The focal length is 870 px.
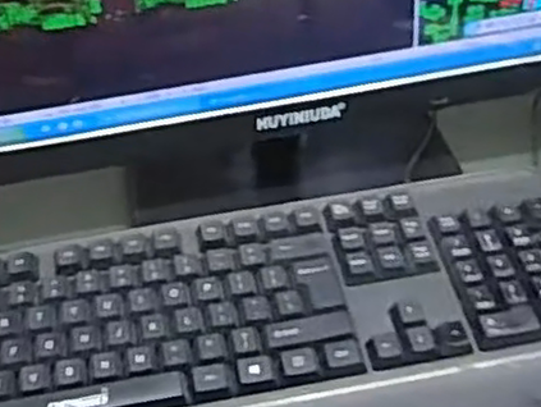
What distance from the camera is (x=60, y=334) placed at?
47.0 centimetres

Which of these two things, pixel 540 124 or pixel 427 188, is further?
pixel 540 124

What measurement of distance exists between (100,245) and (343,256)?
5.65 inches

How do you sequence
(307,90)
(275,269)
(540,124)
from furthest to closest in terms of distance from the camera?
(540,124) > (307,90) > (275,269)

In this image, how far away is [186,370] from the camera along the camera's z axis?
1.490 feet

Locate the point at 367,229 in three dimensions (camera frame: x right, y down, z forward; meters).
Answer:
(0.058, 0.016, 0.517)

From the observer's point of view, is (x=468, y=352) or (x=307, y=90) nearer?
(x=468, y=352)

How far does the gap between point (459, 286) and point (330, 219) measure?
0.283ft

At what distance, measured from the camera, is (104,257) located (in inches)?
19.86

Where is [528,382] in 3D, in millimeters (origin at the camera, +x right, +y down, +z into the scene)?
(136, 94, 453)

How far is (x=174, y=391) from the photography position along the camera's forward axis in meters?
0.448

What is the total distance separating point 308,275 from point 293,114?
0.109 metres

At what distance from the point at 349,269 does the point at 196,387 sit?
11.3 cm

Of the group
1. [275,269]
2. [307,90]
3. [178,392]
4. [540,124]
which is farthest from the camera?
[540,124]

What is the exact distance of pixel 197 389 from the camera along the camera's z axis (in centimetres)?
44.7

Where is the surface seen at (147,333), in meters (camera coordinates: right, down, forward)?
(-0.067, 0.071, 0.470)

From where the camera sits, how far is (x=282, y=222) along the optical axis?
0.521 metres

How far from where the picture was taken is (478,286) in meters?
0.488

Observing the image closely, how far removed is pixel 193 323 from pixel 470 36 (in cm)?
24.6

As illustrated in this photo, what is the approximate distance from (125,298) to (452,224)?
19.7cm

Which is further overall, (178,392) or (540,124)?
(540,124)

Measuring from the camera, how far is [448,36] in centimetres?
54.1

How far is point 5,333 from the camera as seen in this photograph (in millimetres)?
471
